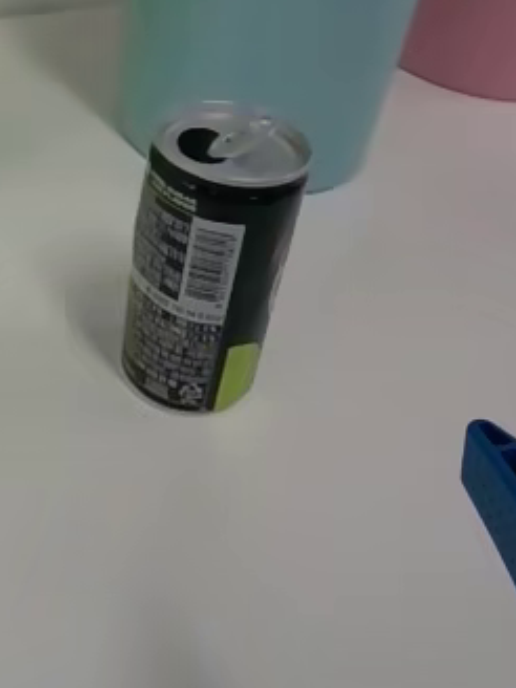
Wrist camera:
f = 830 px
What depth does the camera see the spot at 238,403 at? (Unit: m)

0.316

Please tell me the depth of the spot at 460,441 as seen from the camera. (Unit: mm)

323

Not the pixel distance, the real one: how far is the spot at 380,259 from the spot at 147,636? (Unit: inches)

8.9

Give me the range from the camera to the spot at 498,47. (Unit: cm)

55.5

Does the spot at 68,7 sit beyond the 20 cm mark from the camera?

Yes

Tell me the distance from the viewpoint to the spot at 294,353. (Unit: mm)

343

